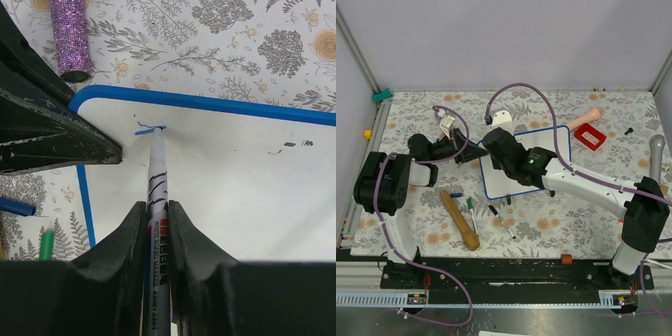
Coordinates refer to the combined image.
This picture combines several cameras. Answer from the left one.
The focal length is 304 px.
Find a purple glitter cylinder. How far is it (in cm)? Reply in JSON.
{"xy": [70, 36], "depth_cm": 33.2}
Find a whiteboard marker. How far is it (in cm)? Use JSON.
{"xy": [156, 178], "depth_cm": 14.9}
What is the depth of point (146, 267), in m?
0.115
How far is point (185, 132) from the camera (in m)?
0.176
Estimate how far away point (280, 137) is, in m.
0.170
